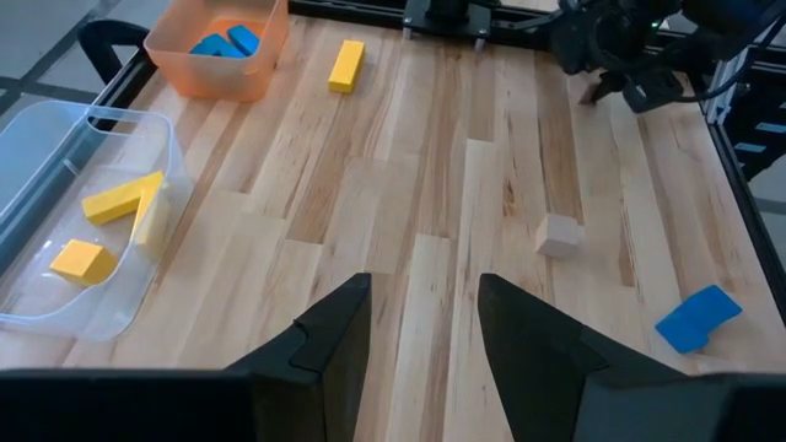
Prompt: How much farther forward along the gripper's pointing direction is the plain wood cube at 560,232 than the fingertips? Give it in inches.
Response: 10.1 in.

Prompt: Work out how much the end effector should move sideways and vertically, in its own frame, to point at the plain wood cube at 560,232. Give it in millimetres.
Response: 146 mm right; 81 mm down.

